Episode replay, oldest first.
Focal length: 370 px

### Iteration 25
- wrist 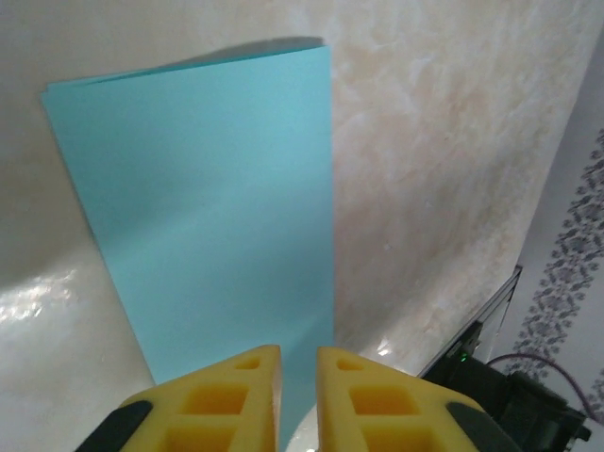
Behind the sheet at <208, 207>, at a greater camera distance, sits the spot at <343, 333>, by 0.110 m.
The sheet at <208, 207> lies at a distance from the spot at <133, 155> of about 0.032 m.
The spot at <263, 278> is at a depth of 0.163 m.
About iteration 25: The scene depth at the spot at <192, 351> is 0.146 m.
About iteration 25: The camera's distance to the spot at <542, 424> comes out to 0.391 m.

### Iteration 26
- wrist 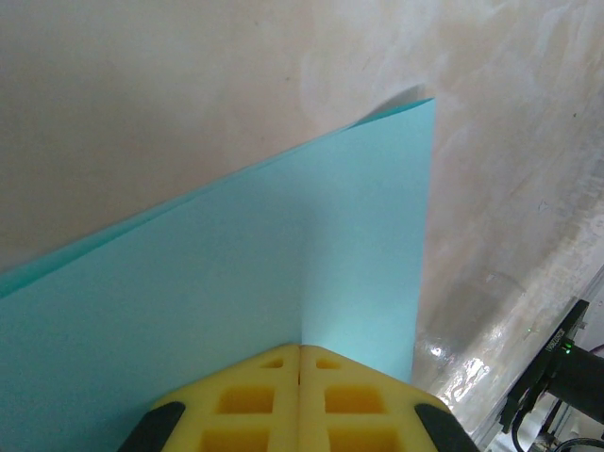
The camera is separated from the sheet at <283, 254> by 0.078 m.
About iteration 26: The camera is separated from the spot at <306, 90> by 0.066 m.
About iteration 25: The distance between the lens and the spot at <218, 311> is 0.149 m.
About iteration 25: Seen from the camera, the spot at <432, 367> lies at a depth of 0.443 m.
